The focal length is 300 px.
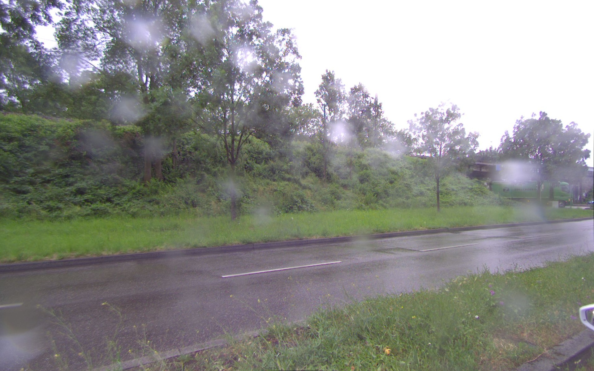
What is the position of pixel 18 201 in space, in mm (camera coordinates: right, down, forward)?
(-11259, 517, 12193)

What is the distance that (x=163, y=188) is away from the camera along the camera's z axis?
55.9ft

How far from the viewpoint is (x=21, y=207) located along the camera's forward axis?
39.8ft

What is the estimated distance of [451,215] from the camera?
16.7 meters

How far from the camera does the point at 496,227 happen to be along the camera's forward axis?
1788 centimetres

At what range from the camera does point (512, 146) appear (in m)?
28.8

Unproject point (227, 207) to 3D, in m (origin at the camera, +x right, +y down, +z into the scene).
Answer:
(-3.81, 1.00, 16.17)

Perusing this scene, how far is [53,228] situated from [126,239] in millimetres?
3329

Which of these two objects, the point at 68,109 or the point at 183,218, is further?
the point at 68,109

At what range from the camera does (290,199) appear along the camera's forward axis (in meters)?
17.8

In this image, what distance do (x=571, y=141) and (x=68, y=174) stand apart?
1443 inches

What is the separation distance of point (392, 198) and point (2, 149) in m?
23.8

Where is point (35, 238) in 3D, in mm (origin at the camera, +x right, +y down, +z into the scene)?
(-7293, 1344, 8415)

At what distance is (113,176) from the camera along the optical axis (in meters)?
16.1

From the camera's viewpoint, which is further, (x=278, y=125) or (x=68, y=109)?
(x=68, y=109)

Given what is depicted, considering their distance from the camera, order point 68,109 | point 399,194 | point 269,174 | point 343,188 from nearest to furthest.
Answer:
point 269,174, point 343,188, point 399,194, point 68,109

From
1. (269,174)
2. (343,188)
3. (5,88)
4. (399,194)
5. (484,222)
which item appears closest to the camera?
(5,88)

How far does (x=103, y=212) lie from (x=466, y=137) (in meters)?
20.9

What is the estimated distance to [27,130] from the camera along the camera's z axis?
17.6 m

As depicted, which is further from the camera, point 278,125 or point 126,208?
point 126,208

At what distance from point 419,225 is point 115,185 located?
15194mm

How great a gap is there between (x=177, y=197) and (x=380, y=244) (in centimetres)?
1042

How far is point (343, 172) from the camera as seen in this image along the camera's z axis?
2669cm
